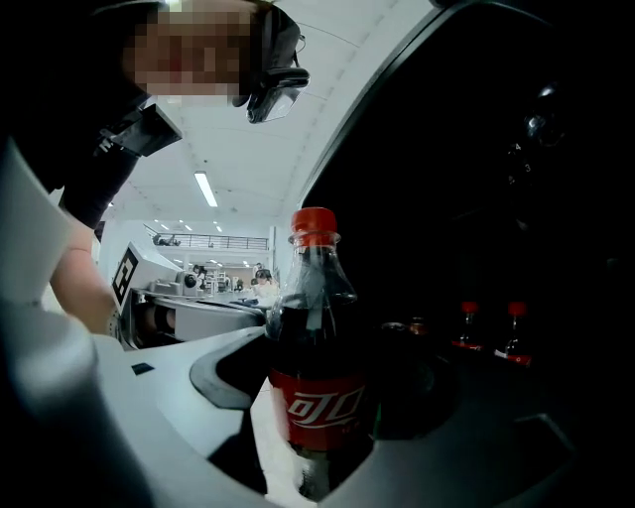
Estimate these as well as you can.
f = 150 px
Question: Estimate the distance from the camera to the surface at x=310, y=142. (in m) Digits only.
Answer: 1.87

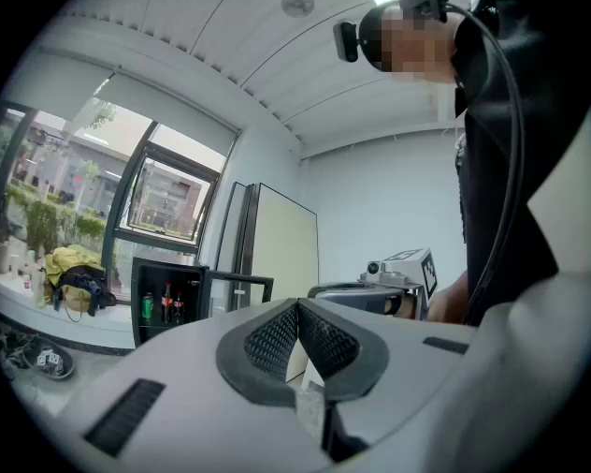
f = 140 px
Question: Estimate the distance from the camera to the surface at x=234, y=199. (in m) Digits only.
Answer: 1.26

